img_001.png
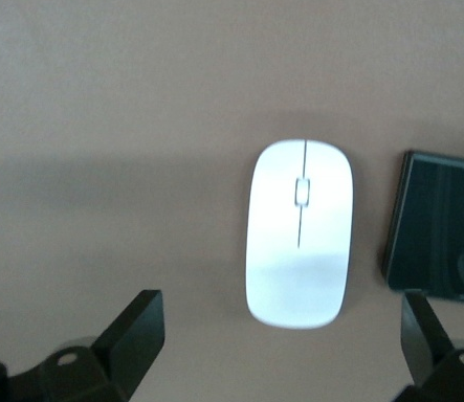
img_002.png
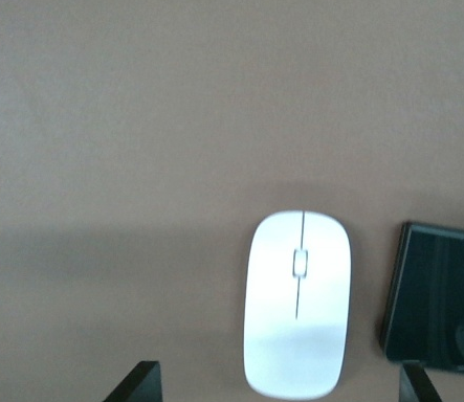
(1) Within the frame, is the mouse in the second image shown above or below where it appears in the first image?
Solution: below
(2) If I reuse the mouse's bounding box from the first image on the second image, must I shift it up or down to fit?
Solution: down
